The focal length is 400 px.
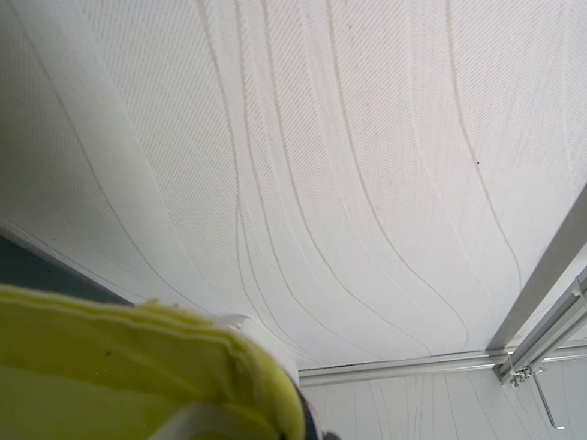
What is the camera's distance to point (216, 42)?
0.24 m

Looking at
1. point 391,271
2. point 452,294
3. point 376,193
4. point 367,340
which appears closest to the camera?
point 376,193

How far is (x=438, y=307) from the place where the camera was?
1.988 ft

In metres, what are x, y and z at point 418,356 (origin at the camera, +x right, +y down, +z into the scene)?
(0.267, 0.273, 0.848)

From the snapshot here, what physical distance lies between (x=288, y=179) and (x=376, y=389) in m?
0.71

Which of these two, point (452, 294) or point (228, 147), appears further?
point (452, 294)

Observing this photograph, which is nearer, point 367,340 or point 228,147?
point 228,147

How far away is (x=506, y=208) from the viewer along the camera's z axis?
15.04 inches

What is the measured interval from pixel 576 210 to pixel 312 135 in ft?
0.92

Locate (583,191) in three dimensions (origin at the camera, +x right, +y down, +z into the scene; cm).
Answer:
(26.2, -2.4, 35.7)

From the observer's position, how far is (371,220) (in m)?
0.40

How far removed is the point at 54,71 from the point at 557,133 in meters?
0.35

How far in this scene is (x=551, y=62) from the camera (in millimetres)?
246

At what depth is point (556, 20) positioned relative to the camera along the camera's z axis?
0.733ft

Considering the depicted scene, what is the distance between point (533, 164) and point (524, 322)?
433mm

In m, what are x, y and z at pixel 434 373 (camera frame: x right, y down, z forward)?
(0.318, 0.325, 0.891)

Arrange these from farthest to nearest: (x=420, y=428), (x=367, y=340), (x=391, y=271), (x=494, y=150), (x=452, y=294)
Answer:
(x=420, y=428) > (x=367, y=340) > (x=452, y=294) > (x=391, y=271) > (x=494, y=150)

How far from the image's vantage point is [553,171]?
0.33 m

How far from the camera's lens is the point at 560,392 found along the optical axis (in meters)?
0.81

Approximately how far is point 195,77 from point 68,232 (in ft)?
0.79

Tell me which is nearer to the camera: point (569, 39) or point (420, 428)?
point (569, 39)

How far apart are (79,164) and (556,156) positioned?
1.246ft

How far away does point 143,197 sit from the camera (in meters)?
0.36
